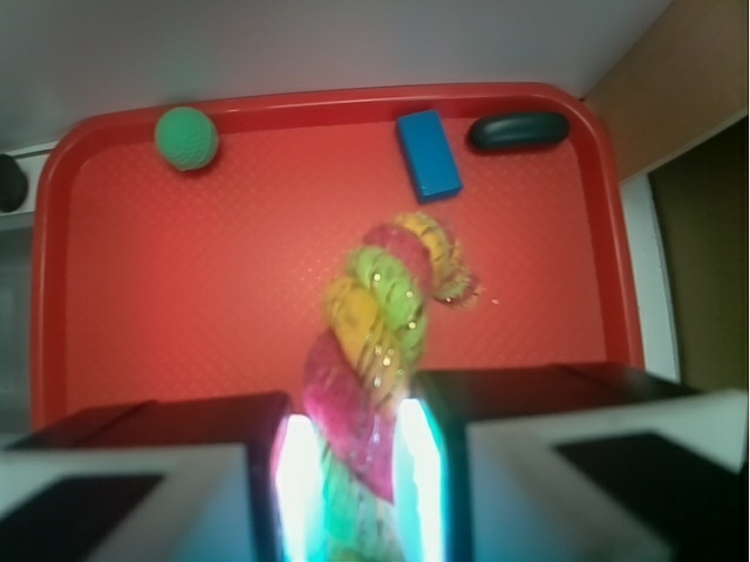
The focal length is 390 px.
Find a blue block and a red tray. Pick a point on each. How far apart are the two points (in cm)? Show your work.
Blue block: at (425, 146), depth ≈ 26.5 cm
Red tray: at (181, 281), depth ≈ 26.7 cm
Gap across the image ≈ 19.4 cm
Depth gap = 26.7 - 26.5 = 0.2 cm
Distance = √(gap across the image² + depth gap²) = √(19.4² + 0.2²) = 19.4 cm
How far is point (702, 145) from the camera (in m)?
0.232
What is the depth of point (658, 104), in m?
0.222
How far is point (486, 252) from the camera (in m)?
0.269
